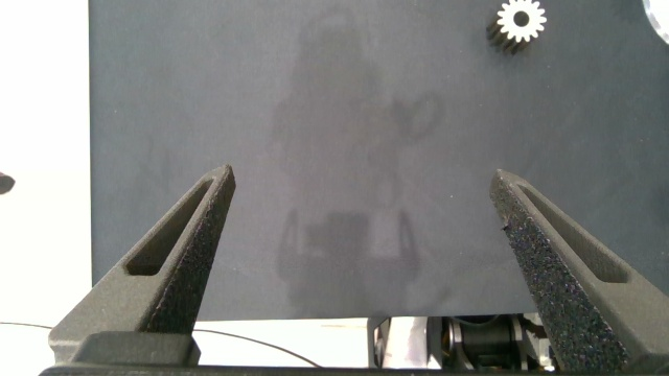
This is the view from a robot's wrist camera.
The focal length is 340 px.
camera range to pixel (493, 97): 12.7 inches.
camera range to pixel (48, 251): 13.2 inches.
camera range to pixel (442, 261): 12.7 inches.
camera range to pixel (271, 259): 12.9 inches.
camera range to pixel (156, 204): 13.0 inches.
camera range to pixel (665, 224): 12.4 inches.
